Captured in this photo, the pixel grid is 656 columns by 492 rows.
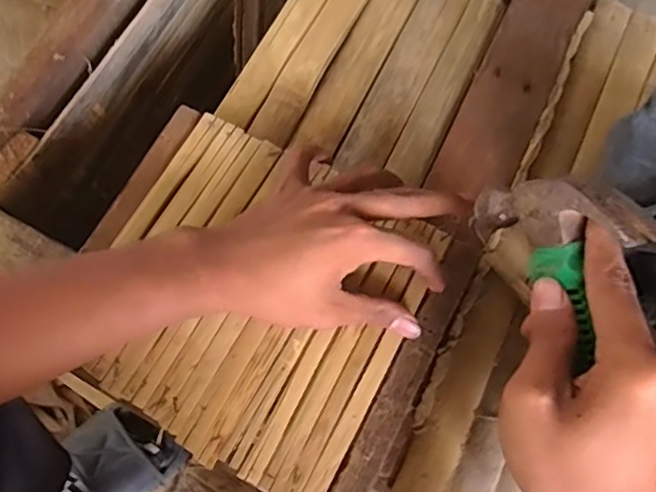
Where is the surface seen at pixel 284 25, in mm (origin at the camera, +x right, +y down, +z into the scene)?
(-40, -191, 503)

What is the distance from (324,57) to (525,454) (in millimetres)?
341

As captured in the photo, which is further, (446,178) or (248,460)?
(446,178)

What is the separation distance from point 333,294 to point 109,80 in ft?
0.99

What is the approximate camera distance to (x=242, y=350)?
1.213 feet

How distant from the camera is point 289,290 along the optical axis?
34.0 centimetres

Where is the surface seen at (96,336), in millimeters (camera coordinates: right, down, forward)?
(-128, 50, 305)

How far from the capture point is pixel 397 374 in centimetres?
38.1

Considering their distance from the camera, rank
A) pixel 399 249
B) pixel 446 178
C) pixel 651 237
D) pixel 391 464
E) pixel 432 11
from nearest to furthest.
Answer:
pixel 651 237 < pixel 399 249 < pixel 391 464 < pixel 446 178 < pixel 432 11

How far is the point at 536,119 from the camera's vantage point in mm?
493

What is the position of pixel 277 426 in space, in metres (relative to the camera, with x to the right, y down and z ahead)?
(-0.033, 0.110, 0.358)

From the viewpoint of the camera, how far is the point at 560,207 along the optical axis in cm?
31.2

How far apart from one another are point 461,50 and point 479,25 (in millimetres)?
32

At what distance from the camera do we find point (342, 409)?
36.5 cm

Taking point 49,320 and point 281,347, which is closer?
point 49,320

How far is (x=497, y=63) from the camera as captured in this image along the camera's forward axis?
1.660 ft

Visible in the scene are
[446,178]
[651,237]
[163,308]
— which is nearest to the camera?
[651,237]

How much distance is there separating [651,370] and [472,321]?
166 millimetres

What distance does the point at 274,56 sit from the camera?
48.9 centimetres

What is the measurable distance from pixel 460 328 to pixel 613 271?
14.1 centimetres

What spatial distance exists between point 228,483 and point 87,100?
0.52 metres

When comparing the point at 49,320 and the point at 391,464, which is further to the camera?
the point at 391,464

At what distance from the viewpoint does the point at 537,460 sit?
0.28 metres
